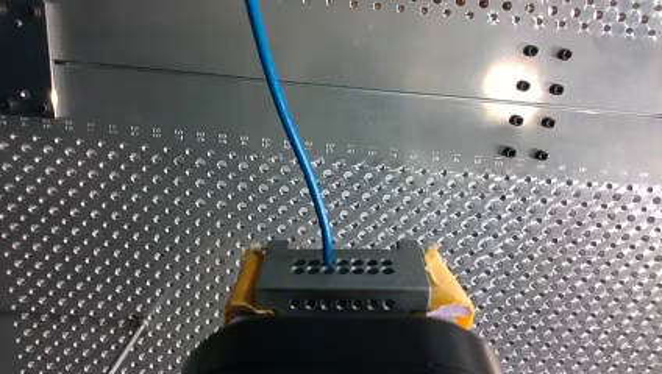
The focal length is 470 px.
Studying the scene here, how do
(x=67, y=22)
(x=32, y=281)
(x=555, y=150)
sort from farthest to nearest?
(x=32, y=281) → (x=555, y=150) → (x=67, y=22)

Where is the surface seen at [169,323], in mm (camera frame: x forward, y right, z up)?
(495, -172, -130)

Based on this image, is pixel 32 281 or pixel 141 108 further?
pixel 32 281

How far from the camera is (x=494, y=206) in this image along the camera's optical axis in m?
0.458

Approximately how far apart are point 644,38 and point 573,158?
0.116 meters

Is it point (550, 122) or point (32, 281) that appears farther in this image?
point (32, 281)

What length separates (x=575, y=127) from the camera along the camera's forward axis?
0.433m

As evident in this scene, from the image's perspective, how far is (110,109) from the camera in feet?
1.399

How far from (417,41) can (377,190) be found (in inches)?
5.49

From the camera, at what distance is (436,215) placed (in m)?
0.459

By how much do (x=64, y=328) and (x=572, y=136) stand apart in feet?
1.779

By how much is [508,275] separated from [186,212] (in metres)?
0.328

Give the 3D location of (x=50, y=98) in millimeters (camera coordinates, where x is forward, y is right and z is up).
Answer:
(420, -251, 90)

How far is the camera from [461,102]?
1.396 feet

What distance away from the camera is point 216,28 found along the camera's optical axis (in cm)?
40.5

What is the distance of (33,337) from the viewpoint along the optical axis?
500 mm

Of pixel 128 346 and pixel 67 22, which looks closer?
pixel 67 22

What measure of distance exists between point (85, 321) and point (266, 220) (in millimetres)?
226

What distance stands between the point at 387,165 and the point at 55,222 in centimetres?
32.7

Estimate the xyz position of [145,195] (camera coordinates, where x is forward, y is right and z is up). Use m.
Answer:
(0.452, -0.179, 0.004)

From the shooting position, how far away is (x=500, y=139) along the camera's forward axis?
0.436 metres

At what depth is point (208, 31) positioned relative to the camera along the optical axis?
1.333 feet

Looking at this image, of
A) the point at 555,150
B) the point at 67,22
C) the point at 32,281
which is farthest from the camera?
the point at 32,281
